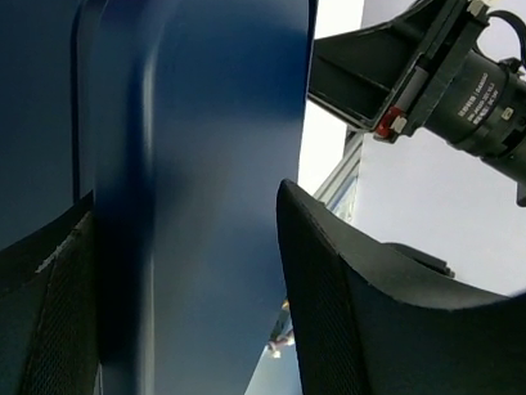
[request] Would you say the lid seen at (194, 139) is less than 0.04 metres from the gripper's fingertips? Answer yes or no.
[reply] yes
